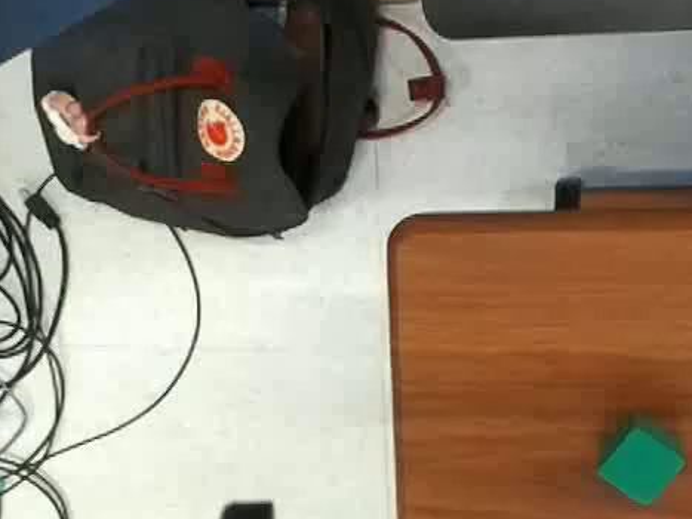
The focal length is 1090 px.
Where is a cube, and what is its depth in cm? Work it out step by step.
Position in the image: (645, 461)
Opposite edges: (620, 491), (664, 433)
Size in pixels = √((664 − 620)² + (491 − 433)²) = 73 px
True size ≈ 3.5 cm
Depth = focal length × true size ÷ size in pixels = 1090 × 3.5 ÷ 73 = 52.3 cm
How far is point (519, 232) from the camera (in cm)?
53.1
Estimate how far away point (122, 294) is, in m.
1.466
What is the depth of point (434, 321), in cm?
55.2
